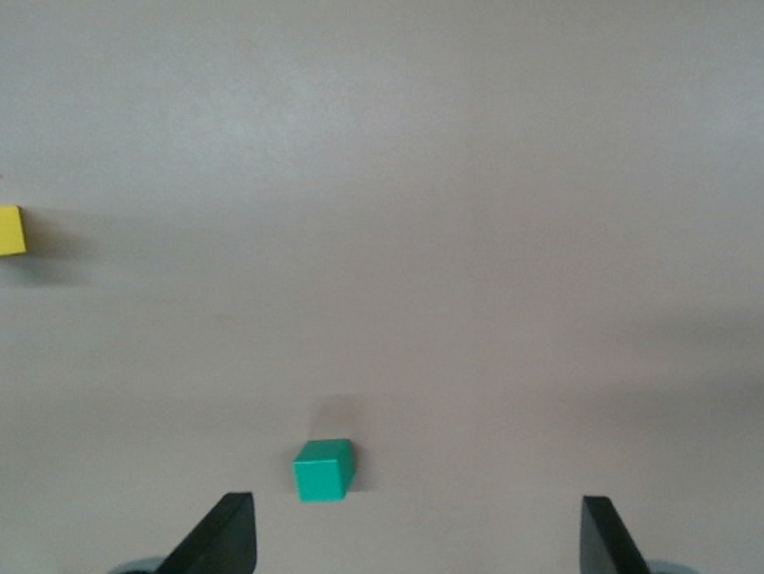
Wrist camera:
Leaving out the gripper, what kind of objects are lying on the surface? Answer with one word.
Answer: Blocks
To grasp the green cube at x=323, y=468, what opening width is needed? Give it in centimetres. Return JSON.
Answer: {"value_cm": 6.7}
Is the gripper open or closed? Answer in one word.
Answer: Open
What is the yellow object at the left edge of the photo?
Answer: A yellow block, partly cut off
